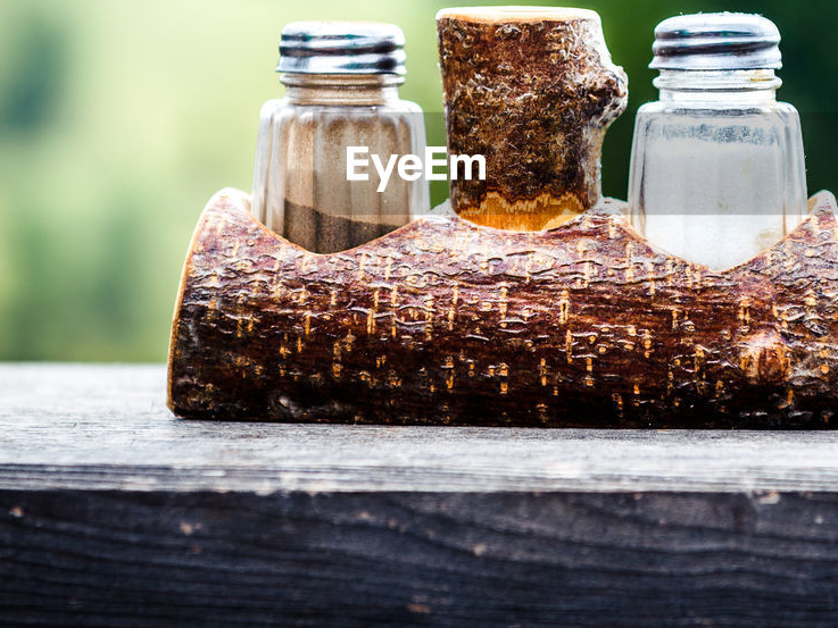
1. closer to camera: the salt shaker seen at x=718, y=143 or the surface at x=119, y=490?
surface at x=119, y=490
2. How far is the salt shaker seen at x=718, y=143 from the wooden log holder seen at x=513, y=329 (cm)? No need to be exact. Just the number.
7
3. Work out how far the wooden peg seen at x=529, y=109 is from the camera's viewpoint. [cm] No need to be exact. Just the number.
39
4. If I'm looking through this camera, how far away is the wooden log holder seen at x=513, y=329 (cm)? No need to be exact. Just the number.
37
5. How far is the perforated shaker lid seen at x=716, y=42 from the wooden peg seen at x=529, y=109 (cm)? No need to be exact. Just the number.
5
